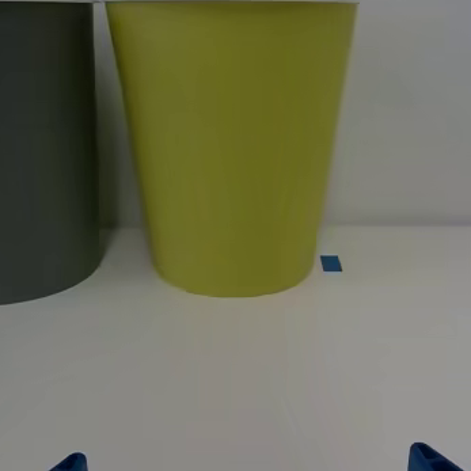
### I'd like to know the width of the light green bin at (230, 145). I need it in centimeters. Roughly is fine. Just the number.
17

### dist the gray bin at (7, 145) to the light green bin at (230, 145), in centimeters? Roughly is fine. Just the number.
16

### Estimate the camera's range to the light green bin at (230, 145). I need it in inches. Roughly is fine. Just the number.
15

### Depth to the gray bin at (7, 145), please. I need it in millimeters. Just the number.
385

